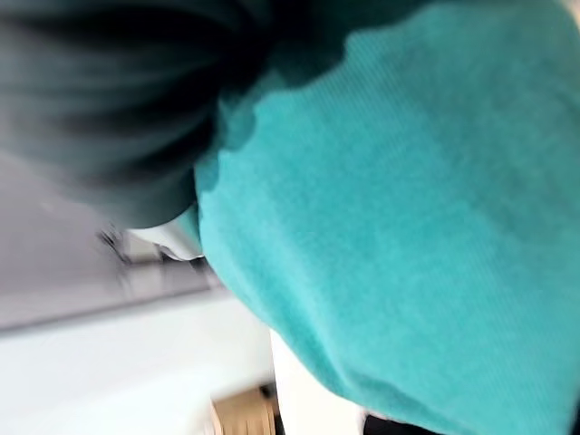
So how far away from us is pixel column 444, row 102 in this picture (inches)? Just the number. 2.5
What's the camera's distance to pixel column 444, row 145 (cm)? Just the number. 6.6
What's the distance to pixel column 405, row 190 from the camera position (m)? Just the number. 0.065
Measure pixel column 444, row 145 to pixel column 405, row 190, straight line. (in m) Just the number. 0.015
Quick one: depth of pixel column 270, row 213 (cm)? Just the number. 8.3
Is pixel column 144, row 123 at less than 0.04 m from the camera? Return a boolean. False
